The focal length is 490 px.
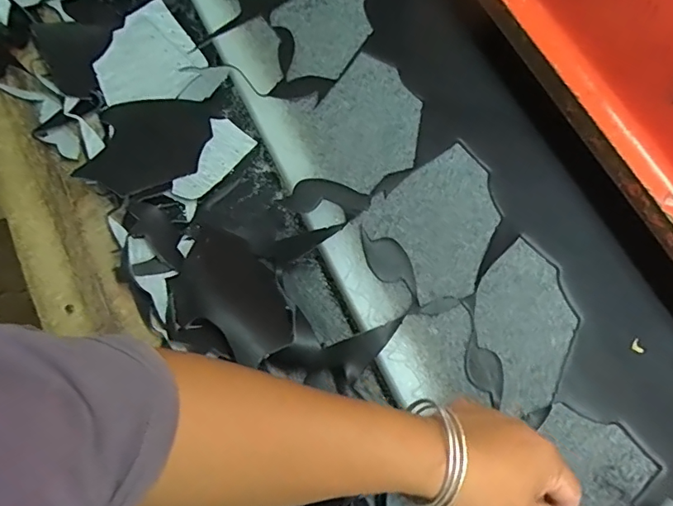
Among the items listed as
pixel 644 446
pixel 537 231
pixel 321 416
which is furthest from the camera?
pixel 537 231

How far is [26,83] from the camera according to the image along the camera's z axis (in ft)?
1.448

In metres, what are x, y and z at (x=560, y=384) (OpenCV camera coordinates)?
(0.181, 0.106, 0.400)

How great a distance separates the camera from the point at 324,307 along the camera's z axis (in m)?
0.447

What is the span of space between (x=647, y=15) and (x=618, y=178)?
121mm

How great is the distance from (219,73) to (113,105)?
0.106 metres

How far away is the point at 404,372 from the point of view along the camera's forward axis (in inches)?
15.70

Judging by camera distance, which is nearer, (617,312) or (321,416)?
(321,416)

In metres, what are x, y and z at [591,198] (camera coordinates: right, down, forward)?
(0.236, -0.051, 0.458)

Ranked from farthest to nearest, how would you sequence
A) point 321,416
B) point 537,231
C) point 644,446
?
point 537,231, point 644,446, point 321,416

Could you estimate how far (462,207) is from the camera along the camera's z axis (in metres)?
0.450

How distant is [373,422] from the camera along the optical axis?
0.292 m

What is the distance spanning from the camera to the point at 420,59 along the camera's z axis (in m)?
0.502

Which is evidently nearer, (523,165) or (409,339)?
(409,339)

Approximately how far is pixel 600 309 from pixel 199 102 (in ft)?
1.386

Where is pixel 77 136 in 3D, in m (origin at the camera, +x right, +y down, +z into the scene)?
(-0.238, -0.106, 0.447)

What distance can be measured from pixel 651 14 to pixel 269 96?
1.033 feet

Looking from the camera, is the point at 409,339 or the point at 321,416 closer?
the point at 321,416

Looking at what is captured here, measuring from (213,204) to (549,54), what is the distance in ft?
1.086

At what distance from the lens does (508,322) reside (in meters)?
0.415

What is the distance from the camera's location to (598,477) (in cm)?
37.8

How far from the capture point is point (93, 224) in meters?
0.438

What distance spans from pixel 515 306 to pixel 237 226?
25.8 centimetres
